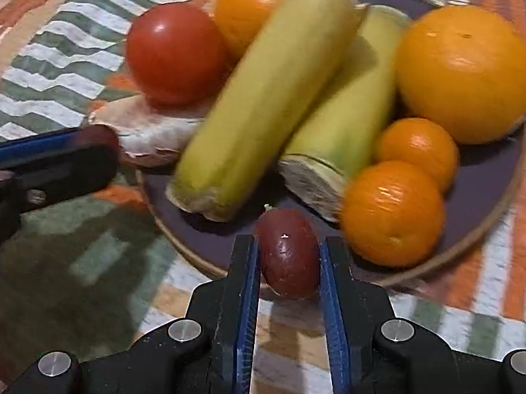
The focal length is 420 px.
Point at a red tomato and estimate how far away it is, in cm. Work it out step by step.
Location: (177, 54)
Edge pixels: (132, 76), (219, 32)
Apparent size = √((219 - 132)² + (76 - 32)²) = 97 px
Actual size ≈ 4.4 cm
Distance = focal length · actual size / apparent size = 420 · 4.4 / 97 = 19.1 cm
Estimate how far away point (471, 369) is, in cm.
6.6
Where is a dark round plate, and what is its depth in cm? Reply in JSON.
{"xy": [488, 177], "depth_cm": 16.2}
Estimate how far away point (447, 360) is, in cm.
6.3
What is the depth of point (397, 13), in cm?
20.6
